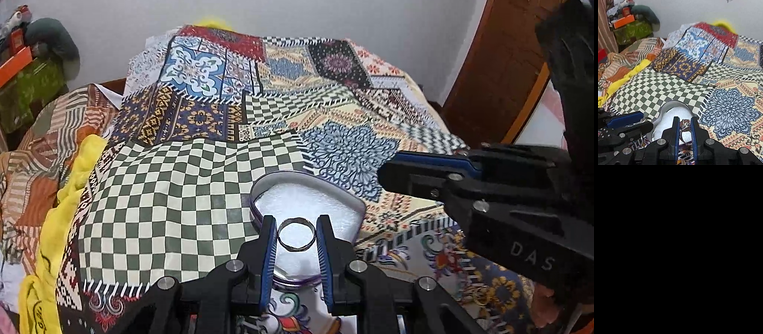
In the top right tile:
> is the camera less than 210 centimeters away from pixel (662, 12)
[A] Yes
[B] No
A
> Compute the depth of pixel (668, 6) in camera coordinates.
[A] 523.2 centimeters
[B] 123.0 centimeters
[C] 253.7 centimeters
B
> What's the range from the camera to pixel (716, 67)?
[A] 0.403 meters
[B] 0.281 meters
A
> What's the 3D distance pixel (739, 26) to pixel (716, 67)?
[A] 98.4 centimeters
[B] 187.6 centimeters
A
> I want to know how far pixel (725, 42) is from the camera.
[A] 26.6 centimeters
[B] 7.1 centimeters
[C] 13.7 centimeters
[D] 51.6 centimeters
D
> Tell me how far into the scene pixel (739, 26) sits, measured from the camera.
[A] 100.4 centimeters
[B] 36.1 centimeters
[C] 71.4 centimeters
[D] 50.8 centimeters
A
